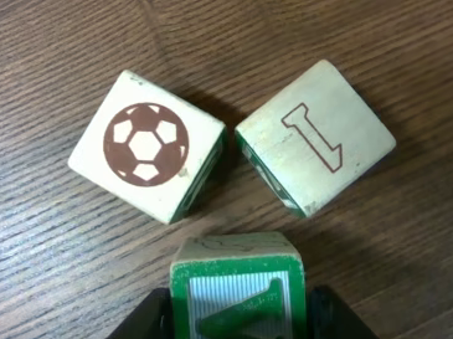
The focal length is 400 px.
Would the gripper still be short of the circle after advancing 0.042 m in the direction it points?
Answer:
no
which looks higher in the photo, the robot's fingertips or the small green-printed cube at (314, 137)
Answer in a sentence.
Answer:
The small green-printed cube at (314, 137) is higher in the photo.
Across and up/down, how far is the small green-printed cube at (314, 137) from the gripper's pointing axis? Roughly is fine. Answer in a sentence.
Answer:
Aligning the claw with the small green-printed cube at (314, 137) in the gripper's frame takes 0.02 m to the right and 0.03 m up.
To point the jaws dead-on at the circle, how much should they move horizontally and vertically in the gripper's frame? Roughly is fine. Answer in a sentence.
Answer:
Move 0.02 m to the left and 0.03 m up.
